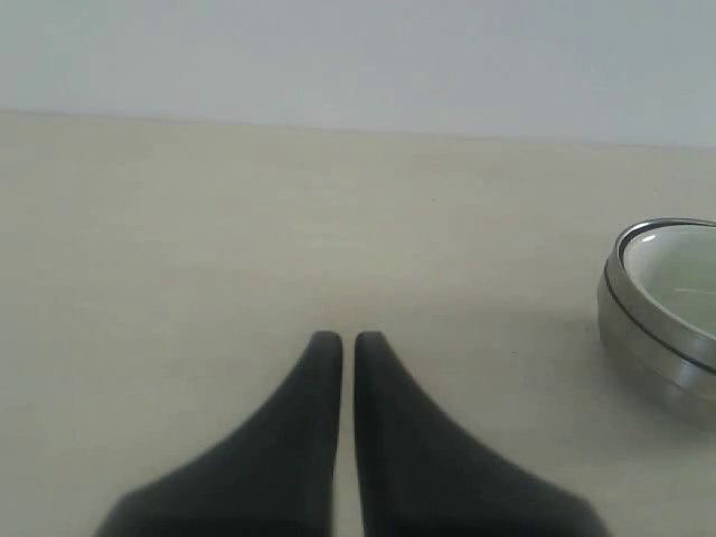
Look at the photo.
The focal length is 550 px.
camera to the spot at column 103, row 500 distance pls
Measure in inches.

11 in

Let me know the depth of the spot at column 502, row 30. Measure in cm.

62 cm

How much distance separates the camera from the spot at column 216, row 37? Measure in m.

0.63 m

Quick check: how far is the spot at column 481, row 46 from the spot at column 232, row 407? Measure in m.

0.49 m

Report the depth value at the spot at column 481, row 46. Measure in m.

0.63 m

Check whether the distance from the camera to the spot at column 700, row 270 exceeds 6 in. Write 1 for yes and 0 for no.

1

